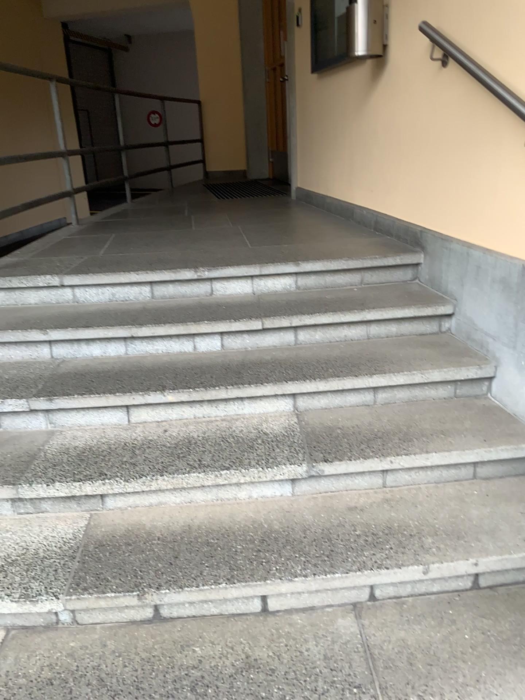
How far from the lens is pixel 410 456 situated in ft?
6.10

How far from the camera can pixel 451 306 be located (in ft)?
7.85

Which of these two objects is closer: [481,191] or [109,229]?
[481,191]

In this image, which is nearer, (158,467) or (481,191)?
(158,467)

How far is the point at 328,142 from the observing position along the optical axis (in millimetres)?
4027

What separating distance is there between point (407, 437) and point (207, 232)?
174 cm

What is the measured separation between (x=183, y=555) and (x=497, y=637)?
2.85 ft

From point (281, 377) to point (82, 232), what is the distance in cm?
194

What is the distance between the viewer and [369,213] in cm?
341

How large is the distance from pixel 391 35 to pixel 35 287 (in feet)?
6.73

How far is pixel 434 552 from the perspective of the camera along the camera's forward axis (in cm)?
163

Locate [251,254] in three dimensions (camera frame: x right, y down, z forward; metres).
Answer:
(-0.05, -0.41, 2.73)

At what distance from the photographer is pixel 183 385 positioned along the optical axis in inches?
84.1

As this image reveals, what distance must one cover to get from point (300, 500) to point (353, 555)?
0.94 feet

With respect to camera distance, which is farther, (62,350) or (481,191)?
(62,350)

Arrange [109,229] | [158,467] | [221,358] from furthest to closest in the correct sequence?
[109,229], [221,358], [158,467]

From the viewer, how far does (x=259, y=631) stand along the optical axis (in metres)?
1.59

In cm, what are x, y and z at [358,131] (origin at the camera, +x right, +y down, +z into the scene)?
(57, -123, 339)

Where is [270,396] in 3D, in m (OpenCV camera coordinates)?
(0.03, 0.20, 2.14)

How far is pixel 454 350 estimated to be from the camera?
2262 millimetres

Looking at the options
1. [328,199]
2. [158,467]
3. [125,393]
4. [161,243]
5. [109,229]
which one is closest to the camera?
[158,467]

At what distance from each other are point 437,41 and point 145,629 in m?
2.41

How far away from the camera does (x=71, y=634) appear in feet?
5.30
